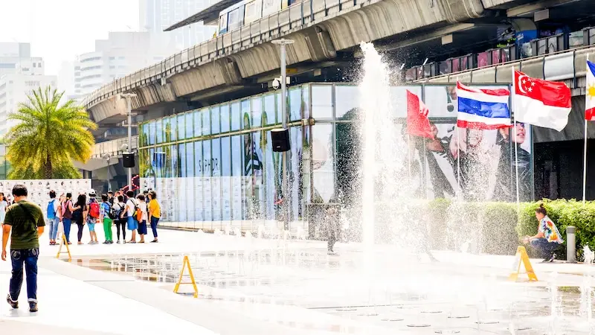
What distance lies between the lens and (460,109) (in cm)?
2947

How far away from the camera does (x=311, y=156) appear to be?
1308 inches

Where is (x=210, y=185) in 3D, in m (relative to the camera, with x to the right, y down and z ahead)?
(-3.68, 0.77, 42.06)

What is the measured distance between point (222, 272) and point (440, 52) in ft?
124

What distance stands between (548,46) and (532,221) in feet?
63.7

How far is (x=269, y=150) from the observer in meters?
36.6

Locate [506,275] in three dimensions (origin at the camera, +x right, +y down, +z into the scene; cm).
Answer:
(377, 194, 1805)

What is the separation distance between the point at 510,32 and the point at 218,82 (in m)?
26.6

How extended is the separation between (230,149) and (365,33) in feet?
44.1

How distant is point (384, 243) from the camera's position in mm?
28391

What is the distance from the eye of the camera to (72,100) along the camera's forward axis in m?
73.3

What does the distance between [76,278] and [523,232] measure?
997 cm

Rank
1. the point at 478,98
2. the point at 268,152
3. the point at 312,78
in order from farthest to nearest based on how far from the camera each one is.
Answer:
the point at 312,78 → the point at 268,152 → the point at 478,98

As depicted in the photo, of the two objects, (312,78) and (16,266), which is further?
(312,78)

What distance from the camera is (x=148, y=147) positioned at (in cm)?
5097

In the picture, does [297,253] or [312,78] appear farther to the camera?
[312,78]

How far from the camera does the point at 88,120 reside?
74.9m

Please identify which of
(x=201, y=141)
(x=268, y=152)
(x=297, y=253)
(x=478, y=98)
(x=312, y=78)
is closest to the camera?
(x=297, y=253)

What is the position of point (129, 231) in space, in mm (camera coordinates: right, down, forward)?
(-6891, 2632, 40844)

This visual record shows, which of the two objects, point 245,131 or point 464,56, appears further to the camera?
point 464,56

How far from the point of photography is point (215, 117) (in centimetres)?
4191

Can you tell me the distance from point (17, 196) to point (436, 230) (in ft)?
48.1

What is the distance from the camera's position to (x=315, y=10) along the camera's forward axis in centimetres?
5234
